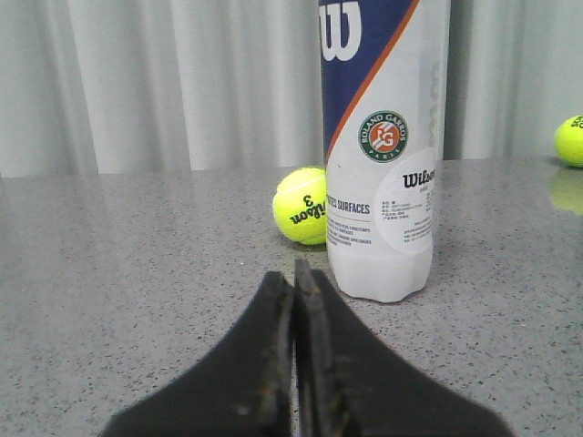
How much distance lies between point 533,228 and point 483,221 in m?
0.042

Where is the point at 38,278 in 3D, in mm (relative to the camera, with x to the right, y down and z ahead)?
(-209, 66, 371)

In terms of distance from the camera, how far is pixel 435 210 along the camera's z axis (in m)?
0.462

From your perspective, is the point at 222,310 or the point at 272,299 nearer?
the point at 272,299

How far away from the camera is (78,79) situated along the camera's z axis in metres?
0.659

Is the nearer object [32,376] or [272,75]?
[32,376]

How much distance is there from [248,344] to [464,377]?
0.640 ft

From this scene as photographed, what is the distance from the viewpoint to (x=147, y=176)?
66.8 cm

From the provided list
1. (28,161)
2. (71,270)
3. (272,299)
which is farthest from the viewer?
(28,161)

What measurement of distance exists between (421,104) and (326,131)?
0.060m

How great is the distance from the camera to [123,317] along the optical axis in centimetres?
30.7

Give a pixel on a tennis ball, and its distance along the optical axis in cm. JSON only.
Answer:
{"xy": [301, 206], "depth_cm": 36.9}

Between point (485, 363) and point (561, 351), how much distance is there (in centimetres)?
4.5

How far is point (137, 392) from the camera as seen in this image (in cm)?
23.8

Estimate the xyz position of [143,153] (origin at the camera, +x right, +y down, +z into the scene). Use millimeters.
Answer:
(-231, -70, 695)

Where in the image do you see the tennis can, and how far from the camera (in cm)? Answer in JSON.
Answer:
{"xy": [384, 146], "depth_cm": 26.4}

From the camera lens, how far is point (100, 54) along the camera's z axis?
63.1 cm

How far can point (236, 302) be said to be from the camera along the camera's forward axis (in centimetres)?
31.7

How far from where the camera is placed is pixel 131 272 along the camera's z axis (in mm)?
371
